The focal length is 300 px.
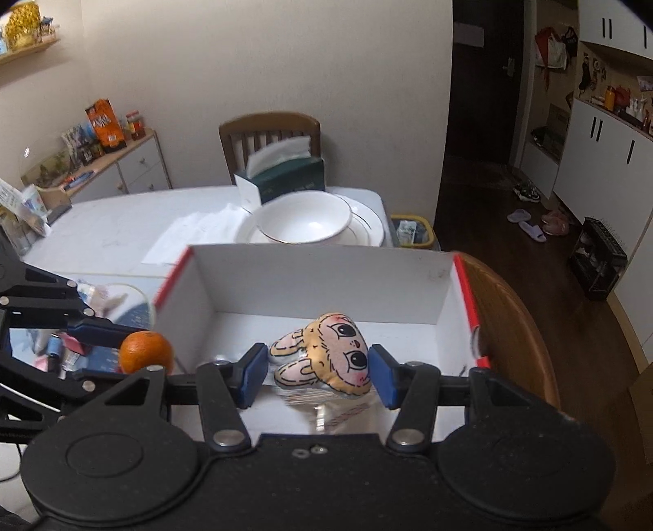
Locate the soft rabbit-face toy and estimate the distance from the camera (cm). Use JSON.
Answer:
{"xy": [327, 355], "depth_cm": 13.9}

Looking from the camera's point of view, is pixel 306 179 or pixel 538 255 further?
pixel 538 255

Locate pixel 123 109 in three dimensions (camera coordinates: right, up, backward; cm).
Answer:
(-94.2, 81.5, -106.9)

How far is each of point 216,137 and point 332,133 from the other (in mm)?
507

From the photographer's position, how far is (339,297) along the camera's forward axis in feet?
1.071

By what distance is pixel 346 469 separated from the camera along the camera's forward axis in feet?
0.154

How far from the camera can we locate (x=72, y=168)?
0.921 m

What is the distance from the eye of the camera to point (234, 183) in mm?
1299

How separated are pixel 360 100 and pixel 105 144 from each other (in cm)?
111.0

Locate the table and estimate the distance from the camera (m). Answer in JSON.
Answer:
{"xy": [114, 229], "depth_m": 0.567}

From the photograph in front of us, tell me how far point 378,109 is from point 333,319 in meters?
1.123

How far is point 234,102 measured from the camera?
1.059 m

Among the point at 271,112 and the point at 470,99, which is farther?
the point at 470,99

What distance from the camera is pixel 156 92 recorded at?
1.021 meters

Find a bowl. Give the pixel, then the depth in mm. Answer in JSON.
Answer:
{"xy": [304, 219], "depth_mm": 394}

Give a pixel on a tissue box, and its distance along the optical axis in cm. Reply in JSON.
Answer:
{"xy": [286, 180], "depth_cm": 50.3}

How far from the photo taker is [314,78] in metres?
0.971

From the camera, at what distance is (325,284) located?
316 millimetres

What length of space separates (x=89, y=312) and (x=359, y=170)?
1.216 meters

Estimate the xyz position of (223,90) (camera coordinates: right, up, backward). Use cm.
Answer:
(-39.4, 77.1, -102.3)
